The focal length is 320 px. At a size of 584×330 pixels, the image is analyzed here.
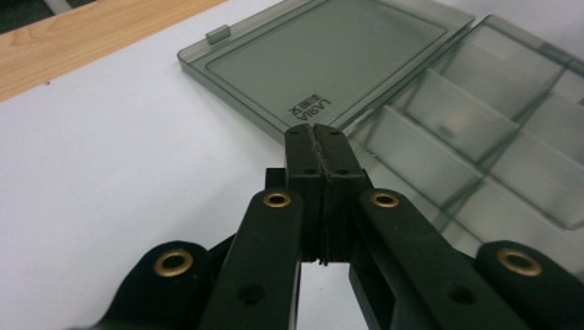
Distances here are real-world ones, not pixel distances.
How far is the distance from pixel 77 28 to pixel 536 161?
14.32 inches

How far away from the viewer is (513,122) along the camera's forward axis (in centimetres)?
18.1

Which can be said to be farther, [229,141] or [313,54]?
[313,54]

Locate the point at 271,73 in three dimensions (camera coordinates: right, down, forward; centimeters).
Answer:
(-1.6, -7.1, 24.1)

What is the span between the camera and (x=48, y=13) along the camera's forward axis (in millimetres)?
1236

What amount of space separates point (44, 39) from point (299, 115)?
0.230m

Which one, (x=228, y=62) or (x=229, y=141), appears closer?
(x=229, y=141)

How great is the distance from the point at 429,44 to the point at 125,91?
255mm

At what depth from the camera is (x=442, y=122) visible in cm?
21.1

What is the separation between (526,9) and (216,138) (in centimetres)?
35.8

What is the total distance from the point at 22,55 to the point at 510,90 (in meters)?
0.370

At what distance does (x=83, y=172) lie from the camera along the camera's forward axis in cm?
18.3

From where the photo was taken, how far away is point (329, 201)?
84 mm

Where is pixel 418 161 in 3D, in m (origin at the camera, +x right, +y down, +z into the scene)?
(0.073, -0.002, 0.182)

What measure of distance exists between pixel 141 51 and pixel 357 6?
0.199 m

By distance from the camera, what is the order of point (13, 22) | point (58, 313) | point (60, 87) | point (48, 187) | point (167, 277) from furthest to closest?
1. point (13, 22)
2. point (60, 87)
3. point (48, 187)
4. point (58, 313)
5. point (167, 277)

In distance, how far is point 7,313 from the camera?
14.3 cm

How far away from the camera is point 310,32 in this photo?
0.893 ft

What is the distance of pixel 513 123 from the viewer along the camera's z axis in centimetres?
18.1

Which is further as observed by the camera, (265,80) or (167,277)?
(265,80)

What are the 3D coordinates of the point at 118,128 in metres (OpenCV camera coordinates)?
(-0.113, -0.024, 0.202)

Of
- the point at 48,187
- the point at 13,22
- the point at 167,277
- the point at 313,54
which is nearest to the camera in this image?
the point at 167,277

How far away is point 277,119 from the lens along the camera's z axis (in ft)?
0.707
